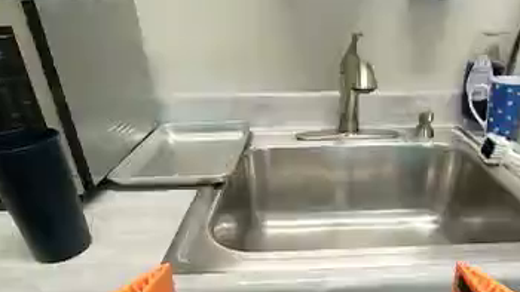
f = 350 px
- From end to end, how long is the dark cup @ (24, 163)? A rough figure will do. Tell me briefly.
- Lengthwise, the dark cup @ (24, 163) comes in at around 7 inches.
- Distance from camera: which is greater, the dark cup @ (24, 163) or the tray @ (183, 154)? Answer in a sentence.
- Of the dark cup @ (24, 163) and the tray @ (183, 154), the one farther from the camera is the tray.
